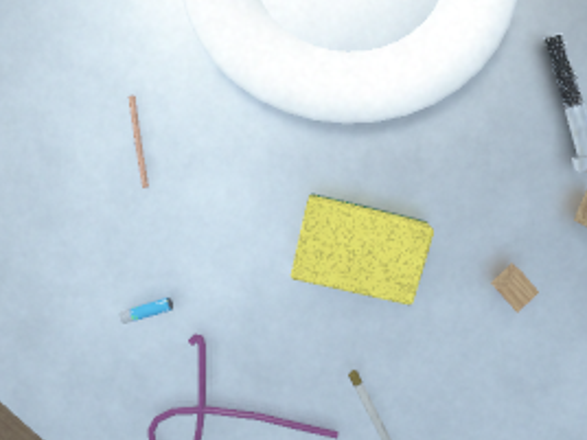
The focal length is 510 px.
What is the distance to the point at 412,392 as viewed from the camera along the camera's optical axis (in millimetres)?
385

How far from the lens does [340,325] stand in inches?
14.84

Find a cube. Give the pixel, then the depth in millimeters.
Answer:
[515, 287], 337 millimeters

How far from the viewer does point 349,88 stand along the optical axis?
33.0 cm

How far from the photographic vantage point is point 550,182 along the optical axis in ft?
1.119

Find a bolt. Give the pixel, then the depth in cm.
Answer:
(574, 110), 31.1 cm

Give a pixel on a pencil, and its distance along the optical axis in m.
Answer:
(373, 414), 0.383 m

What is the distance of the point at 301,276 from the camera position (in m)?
0.344

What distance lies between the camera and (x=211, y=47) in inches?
12.92

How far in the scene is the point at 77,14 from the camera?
0.343 metres

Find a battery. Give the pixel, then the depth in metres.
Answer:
(145, 309), 0.376 metres

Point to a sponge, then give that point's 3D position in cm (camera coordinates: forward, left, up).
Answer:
[362,250], at (33.6, -4.6, -2.0)
